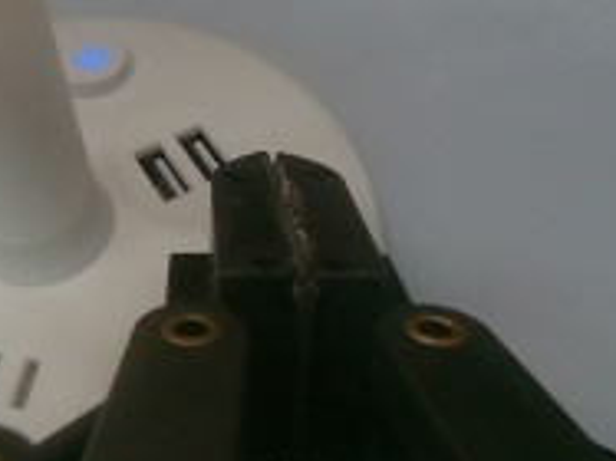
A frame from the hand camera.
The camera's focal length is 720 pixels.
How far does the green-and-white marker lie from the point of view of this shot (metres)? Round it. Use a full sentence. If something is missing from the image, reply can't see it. can't see it
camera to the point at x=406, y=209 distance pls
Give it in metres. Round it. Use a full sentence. The point at x=406, y=209 lies at roughly 0.16 metres from the camera.
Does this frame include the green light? No
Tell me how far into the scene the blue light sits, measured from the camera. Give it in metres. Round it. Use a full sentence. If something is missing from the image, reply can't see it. The depth of the blue light is 0.14 metres.
